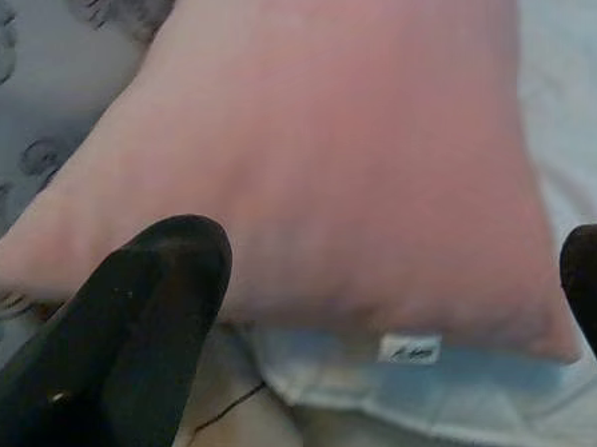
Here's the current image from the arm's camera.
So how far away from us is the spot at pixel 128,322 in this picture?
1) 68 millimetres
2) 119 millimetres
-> 1
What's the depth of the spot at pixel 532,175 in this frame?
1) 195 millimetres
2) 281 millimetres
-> 2
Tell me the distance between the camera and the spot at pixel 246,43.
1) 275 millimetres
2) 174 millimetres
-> 1
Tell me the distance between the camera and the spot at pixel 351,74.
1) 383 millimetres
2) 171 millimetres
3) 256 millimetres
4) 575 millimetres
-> 3
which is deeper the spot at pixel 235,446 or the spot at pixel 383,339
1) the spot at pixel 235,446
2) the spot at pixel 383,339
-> 1
